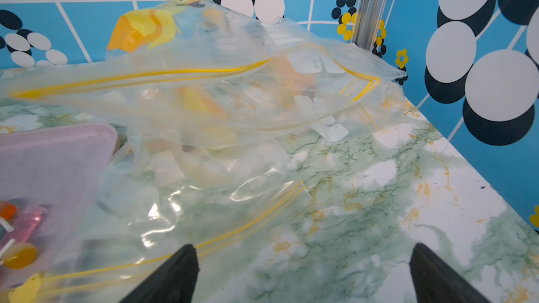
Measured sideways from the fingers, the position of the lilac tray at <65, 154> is two hundred twenty-eight millimetres left.
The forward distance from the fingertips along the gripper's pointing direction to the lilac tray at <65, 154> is one hundred seventeen millimetres.
